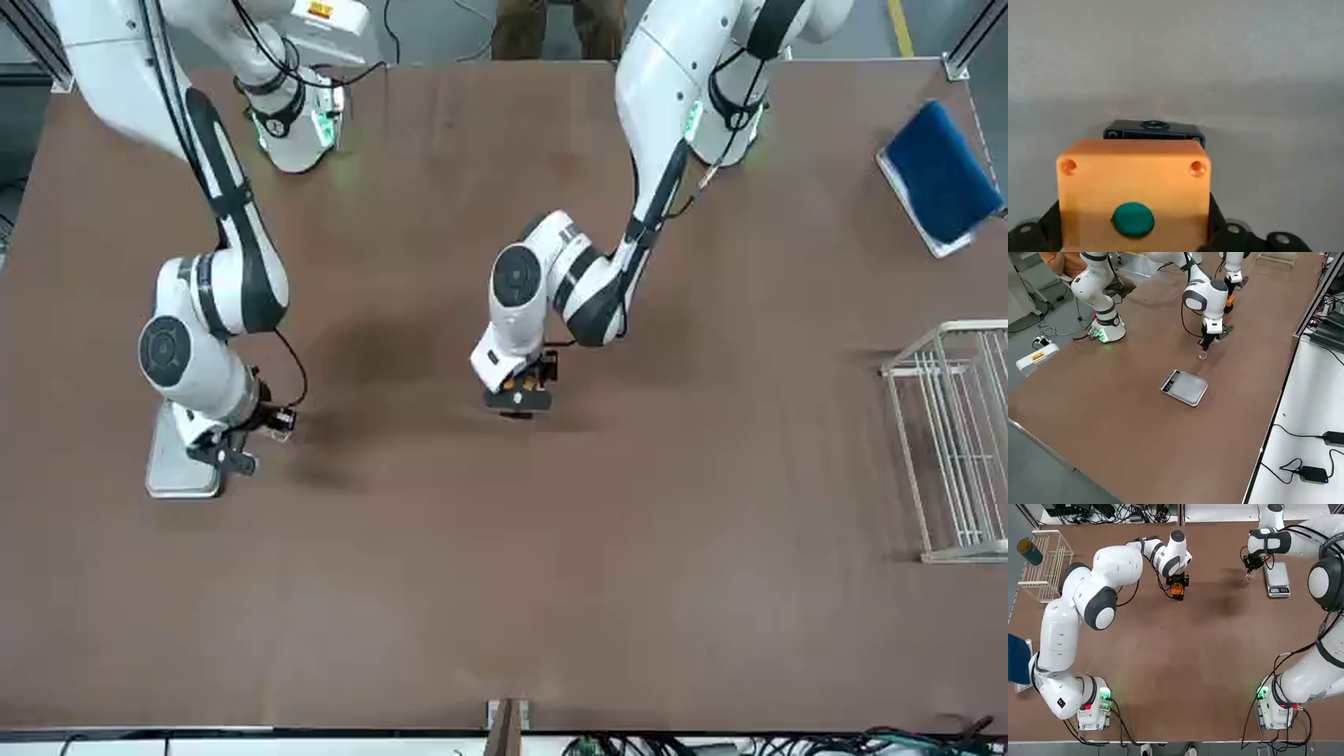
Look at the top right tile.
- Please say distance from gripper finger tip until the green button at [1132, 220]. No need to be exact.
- Around 4 centimeters, I'd say.
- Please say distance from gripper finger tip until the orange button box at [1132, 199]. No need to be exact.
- Around 4 centimeters, I'd say.
